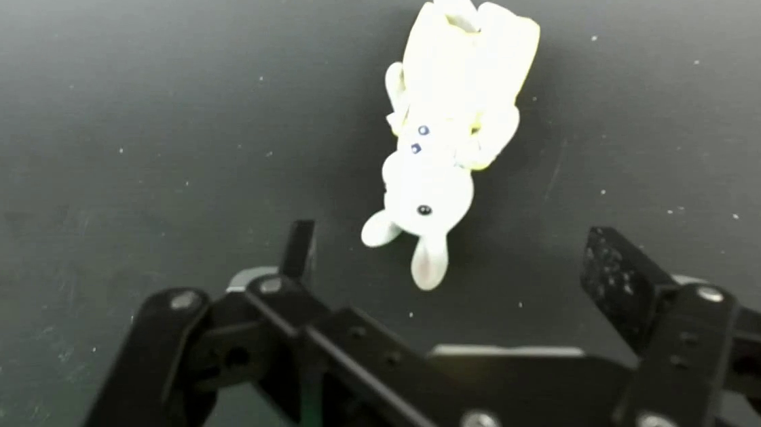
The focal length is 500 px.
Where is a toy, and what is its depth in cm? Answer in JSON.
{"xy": [438, 163], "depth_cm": 15.8}
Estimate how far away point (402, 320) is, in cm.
21.8
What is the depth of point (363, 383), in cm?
8.1
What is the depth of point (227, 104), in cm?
19.1
